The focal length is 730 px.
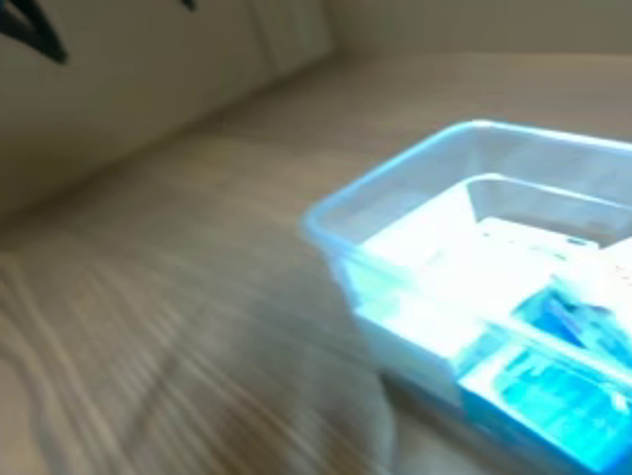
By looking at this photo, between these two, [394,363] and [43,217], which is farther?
[43,217]

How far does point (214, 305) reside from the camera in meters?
0.520

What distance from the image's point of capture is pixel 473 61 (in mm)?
822

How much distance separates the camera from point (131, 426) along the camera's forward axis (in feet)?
1.415

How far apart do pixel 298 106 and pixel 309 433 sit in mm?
560

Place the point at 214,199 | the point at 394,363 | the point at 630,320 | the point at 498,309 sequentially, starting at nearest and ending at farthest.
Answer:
the point at 630,320, the point at 498,309, the point at 394,363, the point at 214,199

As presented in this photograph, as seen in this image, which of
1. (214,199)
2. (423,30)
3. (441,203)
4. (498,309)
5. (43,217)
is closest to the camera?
(498,309)

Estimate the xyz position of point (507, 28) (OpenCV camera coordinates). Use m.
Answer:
(0.214, -0.233, 0.800)

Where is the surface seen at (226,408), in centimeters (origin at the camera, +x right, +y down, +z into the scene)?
(-5.0, 9.7, 41.7)

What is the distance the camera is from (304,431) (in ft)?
1.246

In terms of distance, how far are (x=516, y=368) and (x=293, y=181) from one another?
0.390 m

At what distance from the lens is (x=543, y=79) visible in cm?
70.6

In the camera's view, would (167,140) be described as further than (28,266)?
Yes

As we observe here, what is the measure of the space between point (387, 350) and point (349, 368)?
1.44 inches

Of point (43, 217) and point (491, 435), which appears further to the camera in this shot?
point (43, 217)

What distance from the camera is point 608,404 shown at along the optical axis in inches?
11.23

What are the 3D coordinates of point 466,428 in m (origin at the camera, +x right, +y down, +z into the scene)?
(0.072, 0.091, 0.345)

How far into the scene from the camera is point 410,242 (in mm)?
407

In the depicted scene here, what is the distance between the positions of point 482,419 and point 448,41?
2.119ft

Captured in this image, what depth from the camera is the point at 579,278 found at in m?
0.314

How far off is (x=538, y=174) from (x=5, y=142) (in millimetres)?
700

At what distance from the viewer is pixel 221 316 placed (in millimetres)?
504

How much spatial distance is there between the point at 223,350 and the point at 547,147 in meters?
0.235
